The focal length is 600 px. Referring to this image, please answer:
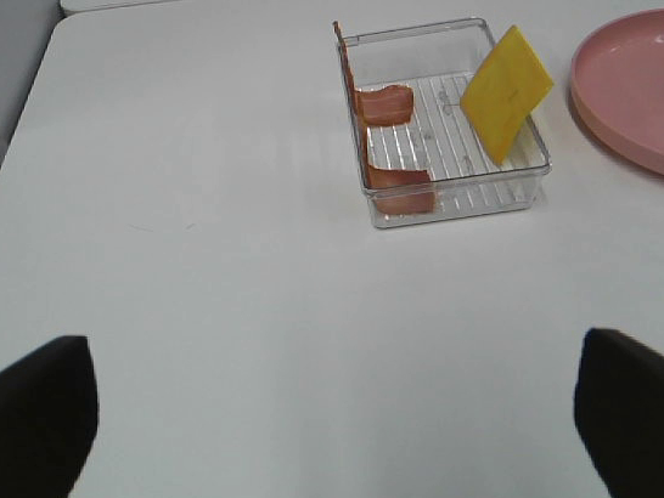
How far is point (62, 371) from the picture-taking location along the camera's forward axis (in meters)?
0.11

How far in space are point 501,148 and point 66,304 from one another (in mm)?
347

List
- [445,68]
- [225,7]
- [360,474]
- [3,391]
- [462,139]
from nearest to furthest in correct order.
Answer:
[3,391] → [360,474] → [462,139] → [445,68] → [225,7]

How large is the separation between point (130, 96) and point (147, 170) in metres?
0.11

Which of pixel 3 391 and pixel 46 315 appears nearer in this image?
pixel 3 391

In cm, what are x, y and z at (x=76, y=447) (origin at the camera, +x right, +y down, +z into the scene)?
(-4.7, 3.6, 11.3)

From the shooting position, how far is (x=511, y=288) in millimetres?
414

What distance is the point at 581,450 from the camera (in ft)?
1.14

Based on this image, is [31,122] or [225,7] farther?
[225,7]

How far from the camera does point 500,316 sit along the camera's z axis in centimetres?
40.2

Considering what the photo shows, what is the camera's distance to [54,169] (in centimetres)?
52.9

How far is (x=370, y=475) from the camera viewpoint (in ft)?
1.15

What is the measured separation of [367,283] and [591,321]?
148mm

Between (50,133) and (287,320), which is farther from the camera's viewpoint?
(50,133)

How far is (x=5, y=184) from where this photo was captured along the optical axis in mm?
524

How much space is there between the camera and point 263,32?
62.9 cm

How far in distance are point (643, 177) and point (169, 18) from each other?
1.667ft

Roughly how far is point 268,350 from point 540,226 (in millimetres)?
217

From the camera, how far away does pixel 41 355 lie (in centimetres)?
10.6

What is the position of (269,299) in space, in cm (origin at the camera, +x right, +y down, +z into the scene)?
(-4.4, 3.6, 42.7)

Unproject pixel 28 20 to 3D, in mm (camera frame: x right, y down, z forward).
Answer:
(-323, -245, 635)

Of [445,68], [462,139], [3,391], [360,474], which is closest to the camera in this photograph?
[3,391]

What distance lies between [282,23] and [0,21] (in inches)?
10.90
